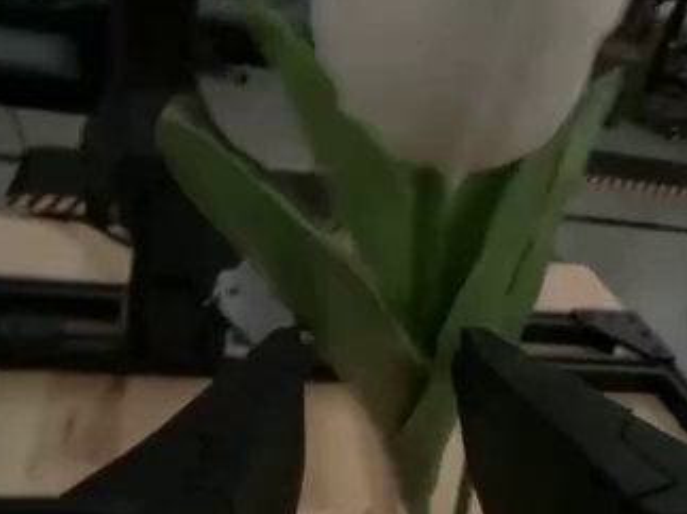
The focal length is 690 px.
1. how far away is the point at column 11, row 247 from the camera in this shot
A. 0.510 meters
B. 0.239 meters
A
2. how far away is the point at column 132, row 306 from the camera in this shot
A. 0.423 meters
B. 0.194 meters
A
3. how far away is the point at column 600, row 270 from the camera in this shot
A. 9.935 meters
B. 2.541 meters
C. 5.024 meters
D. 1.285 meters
B
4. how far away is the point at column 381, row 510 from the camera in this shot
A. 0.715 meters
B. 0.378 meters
B
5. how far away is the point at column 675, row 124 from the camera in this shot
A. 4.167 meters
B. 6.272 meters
A
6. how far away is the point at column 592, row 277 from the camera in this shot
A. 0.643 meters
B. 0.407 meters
A
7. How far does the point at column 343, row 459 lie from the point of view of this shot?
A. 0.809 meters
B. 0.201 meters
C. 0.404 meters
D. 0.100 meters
C
